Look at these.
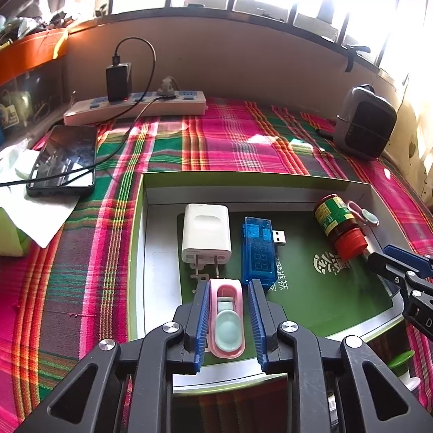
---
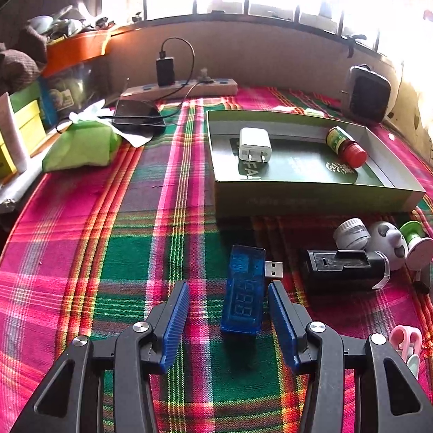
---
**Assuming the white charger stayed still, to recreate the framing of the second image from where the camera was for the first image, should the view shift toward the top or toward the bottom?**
Toward the bottom

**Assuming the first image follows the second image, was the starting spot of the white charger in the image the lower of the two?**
No

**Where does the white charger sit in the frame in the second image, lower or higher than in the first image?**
Higher

